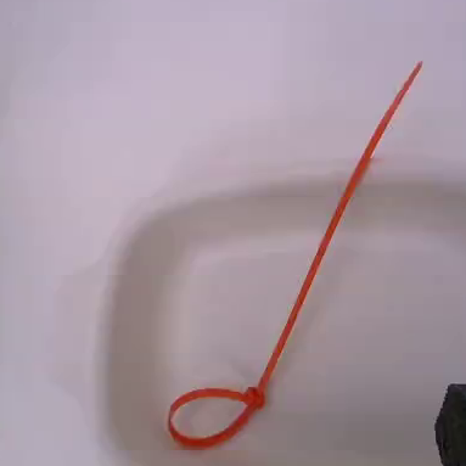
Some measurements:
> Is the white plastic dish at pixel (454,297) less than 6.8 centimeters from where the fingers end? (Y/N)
N
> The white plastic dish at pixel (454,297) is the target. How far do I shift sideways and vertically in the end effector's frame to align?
right by 10.6 centimeters and down by 4.1 centimeters
